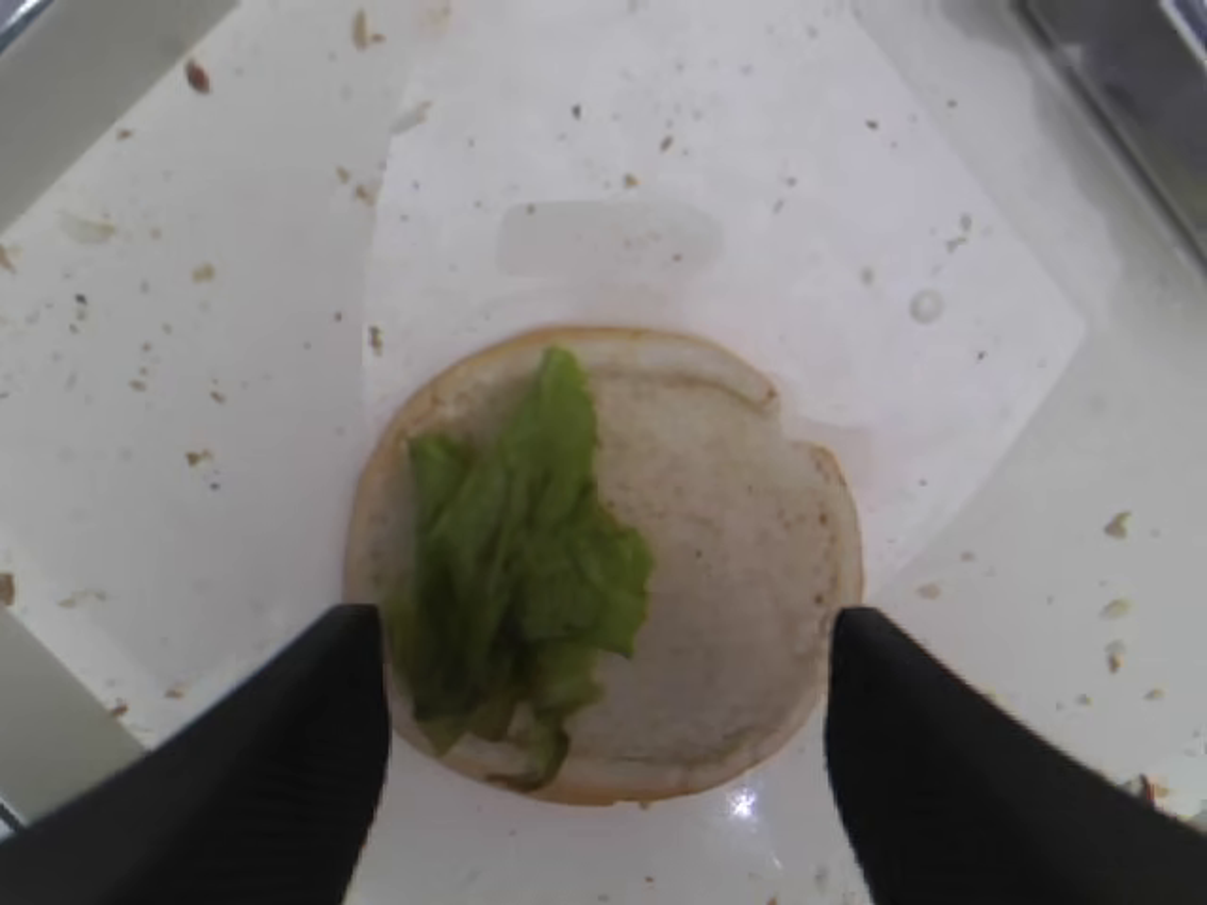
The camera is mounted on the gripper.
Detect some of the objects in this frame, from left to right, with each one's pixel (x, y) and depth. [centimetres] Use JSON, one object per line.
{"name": "brown crumb", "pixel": [197, 76], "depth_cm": 16.1}
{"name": "green lettuce leaf", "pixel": [521, 575], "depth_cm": 14.6}
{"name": "round bread bun", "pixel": [751, 530], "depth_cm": 16.3}

